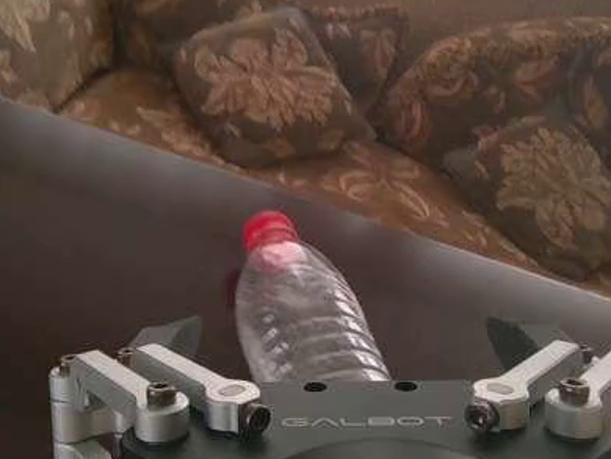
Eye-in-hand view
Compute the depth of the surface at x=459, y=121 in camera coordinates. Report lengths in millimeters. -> 1389
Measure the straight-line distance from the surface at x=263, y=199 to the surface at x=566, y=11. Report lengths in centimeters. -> 131.2
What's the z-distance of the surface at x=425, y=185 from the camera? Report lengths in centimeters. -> 135.2
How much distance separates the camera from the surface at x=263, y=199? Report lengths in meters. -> 0.461
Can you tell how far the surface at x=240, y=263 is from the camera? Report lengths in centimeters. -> 39.9
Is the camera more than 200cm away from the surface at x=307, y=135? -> No.
